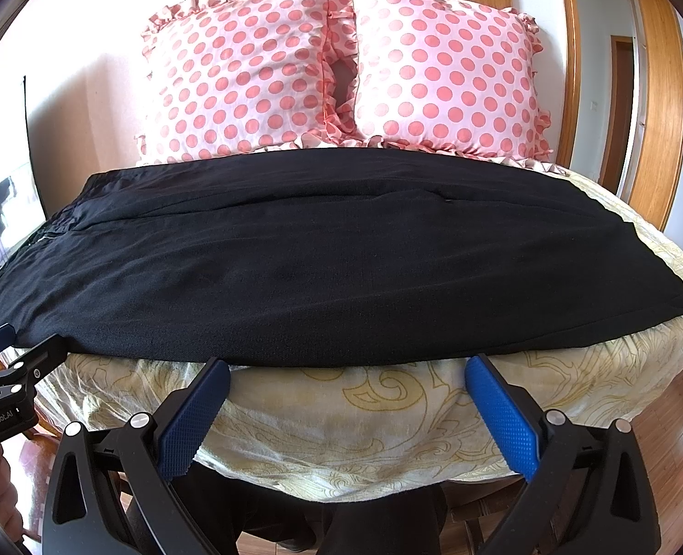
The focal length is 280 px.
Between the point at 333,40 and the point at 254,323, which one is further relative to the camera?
the point at 333,40

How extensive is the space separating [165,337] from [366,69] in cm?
55.2

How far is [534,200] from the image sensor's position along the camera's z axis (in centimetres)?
25.8

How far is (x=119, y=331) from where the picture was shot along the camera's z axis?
0.388 ft

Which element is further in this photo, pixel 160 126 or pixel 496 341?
pixel 160 126

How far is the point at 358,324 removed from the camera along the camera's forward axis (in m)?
0.12

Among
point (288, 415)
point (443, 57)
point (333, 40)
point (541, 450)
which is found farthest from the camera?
point (333, 40)

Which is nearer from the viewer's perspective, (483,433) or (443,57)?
(483,433)

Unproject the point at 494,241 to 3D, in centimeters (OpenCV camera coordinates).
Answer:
(11.0, -2.6, 18.4)

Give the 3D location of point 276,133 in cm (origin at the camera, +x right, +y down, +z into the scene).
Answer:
(-11.9, -26.0, 46.2)

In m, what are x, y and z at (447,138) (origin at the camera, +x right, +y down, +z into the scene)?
(0.190, -0.250, 0.445)

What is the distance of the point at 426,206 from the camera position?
0.737 feet

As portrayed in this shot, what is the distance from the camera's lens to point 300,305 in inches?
5.28

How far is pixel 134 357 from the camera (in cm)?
11.2

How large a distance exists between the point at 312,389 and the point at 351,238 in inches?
4.34

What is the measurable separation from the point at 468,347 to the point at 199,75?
61.5 cm

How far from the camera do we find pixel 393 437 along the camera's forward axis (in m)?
0.10

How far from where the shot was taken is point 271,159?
340 mm

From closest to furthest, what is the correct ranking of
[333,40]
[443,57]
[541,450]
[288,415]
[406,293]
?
[541,450], [288,415], [406,293], [443,57], [333,40]

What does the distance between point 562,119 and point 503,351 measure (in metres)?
0.83

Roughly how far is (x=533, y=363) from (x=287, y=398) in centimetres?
11.7

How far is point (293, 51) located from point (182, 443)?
0.58 m

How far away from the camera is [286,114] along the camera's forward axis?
1.477 feet
